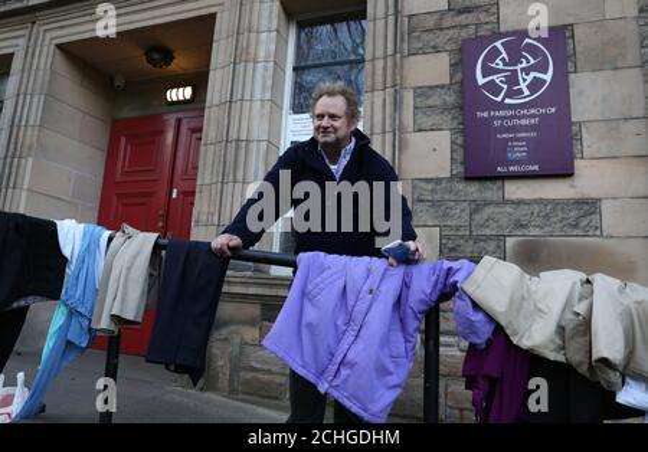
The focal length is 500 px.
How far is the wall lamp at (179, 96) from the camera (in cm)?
571.9
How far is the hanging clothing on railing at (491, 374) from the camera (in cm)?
167.9
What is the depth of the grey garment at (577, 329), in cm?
158.3
